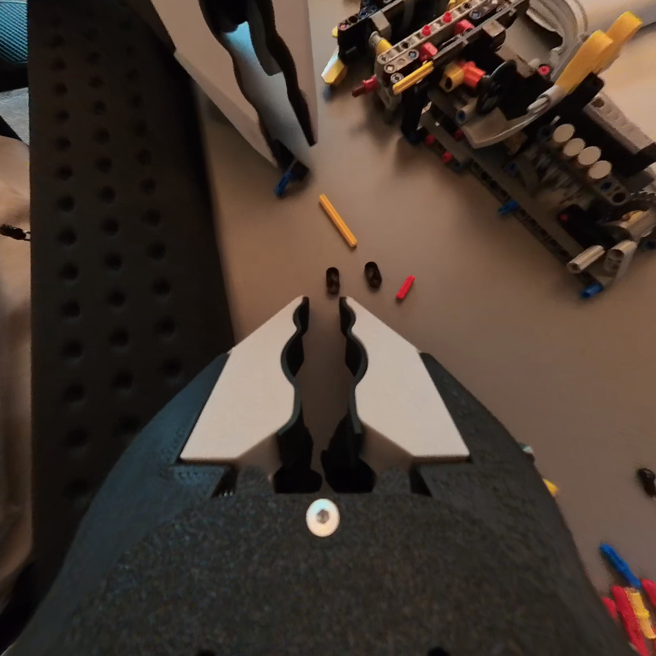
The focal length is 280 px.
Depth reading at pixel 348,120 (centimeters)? approximately 18.7 cm
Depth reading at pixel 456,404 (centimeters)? approximately 7.6 cm
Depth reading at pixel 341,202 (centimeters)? approximately 17.4 cm
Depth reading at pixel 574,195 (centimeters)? approximately 15.3 cm
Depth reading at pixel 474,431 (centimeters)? approximately 6.9 cm
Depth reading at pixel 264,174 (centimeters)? approximately 18.1 cm
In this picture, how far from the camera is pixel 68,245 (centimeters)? approximately 15.1 cm
